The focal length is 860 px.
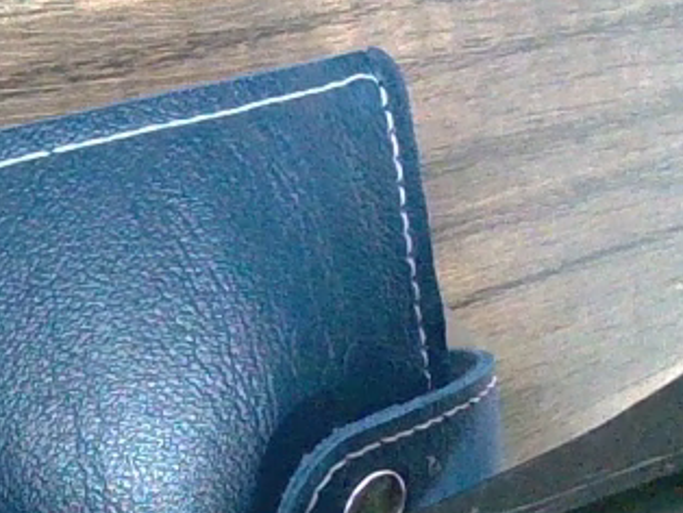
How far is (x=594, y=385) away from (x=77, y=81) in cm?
10.4

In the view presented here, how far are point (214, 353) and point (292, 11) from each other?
53mm

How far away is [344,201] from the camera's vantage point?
9.9cm

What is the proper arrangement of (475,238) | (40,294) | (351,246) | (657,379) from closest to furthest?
(40,294)
(351,246)
(475,238)
(657,379)

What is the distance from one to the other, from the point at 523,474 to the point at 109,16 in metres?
0.07

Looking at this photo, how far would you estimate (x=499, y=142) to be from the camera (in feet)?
0.47

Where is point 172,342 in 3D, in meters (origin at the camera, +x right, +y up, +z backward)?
(-0.017, -0.009, -0.087)

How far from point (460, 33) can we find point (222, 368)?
0.07m

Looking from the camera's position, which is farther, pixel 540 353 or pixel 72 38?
pixel 540 353

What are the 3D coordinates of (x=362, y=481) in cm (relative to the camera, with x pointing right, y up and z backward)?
(0.2, -2.6, -9.7)

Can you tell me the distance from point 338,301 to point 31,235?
0.118 ft

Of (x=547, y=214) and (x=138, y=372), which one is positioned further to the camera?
(x=547, y=214)

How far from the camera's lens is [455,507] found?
0.300 feet

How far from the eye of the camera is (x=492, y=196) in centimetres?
14.2

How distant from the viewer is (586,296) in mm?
155

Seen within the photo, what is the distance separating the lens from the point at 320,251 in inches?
3.83

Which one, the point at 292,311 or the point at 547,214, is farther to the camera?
the point at 547,214

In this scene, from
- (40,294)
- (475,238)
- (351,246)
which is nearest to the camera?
(40,294)

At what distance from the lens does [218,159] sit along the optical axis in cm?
9.0

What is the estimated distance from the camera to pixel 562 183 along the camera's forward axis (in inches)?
5.98

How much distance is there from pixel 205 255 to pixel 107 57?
32 mm

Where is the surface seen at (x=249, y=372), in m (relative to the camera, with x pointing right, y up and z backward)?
(-0.010, -0.013, -0.092)

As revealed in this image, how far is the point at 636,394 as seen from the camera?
16.3 cm
